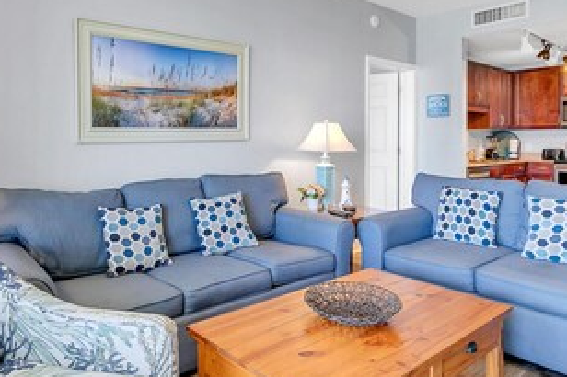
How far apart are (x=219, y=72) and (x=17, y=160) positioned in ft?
5.19

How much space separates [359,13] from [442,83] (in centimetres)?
120

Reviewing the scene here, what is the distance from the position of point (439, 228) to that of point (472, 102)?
3542 millimetres

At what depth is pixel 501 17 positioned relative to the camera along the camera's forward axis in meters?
4.97

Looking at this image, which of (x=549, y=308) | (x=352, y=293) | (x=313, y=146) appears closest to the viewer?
(x=352, y=293)

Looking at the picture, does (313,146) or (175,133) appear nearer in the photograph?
(175,133)

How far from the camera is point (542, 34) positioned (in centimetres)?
525

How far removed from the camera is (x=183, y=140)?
345 centimetres

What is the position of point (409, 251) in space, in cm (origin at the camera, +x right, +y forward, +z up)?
(78, 315, -41)

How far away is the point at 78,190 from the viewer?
9.55ft

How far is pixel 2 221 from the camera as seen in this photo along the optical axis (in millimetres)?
2331

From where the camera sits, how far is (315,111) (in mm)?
4470

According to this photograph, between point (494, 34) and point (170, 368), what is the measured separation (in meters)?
4.97

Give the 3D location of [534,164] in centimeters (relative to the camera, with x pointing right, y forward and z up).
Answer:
(346, 723, 29)

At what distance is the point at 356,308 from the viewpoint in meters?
1.90

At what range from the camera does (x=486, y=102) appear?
6841 mm

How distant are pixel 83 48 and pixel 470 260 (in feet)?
8.49

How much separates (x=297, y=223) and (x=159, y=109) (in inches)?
47.8

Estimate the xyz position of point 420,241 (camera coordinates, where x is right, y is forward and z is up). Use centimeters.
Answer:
(92, 341, -38)

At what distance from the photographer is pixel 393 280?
243 cm

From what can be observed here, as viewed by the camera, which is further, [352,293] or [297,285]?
[297,285]

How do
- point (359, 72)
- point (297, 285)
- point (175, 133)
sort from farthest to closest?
1. point (359, 72)
2. point (175, 133)
3. point (297, 285)

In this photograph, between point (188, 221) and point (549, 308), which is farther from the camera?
point (188, 221)
